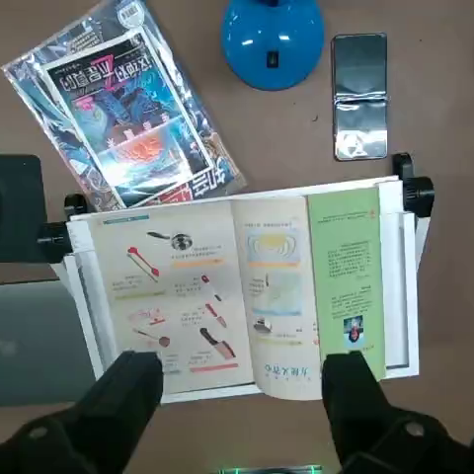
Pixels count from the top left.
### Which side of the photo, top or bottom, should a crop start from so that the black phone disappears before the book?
top

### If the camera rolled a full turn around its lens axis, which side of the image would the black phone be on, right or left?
right

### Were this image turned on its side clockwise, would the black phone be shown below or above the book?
below

